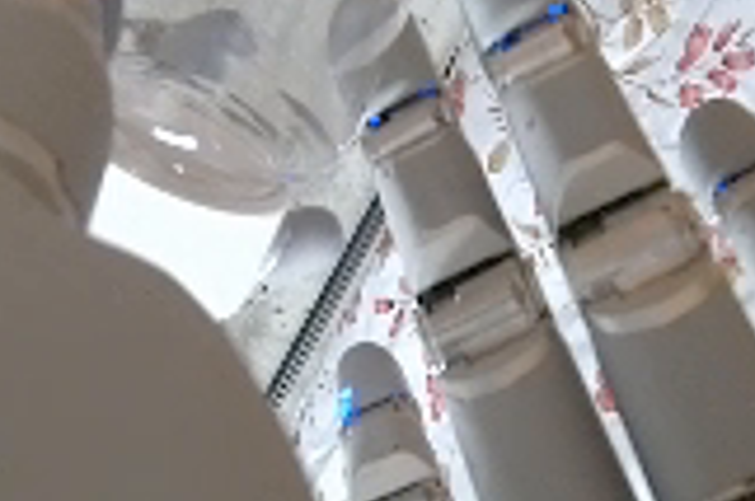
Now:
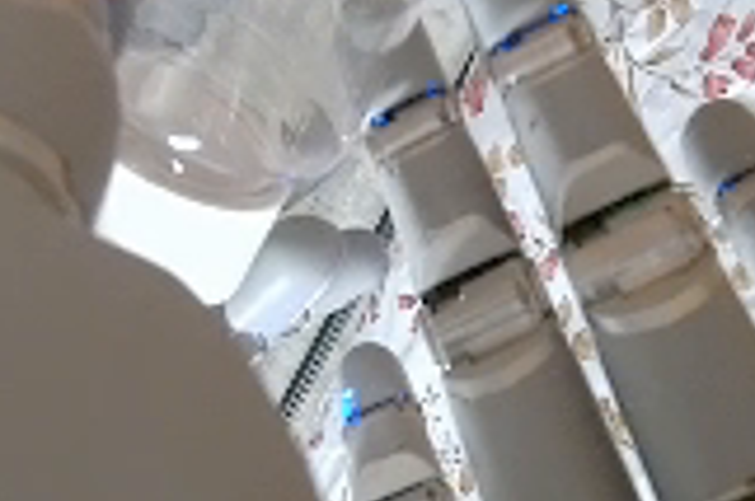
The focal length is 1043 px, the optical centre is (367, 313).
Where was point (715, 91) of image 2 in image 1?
[691, 99]
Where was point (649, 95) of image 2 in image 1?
[633, 101]
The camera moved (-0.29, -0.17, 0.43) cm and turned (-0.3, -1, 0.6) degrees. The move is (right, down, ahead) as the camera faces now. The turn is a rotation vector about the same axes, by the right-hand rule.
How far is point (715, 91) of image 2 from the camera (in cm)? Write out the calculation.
Match in image 1: (691, 99)
Lens distortion: small, but non-square pixels can throw off triangulation
Estimated depth ≈ 68.2 cm
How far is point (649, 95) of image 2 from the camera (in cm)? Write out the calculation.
Match in image 1: (633, 101)
Lens distortion: small, but non-square pixels can throw off triangulation
Estimated depth ≈ 71.8 cm
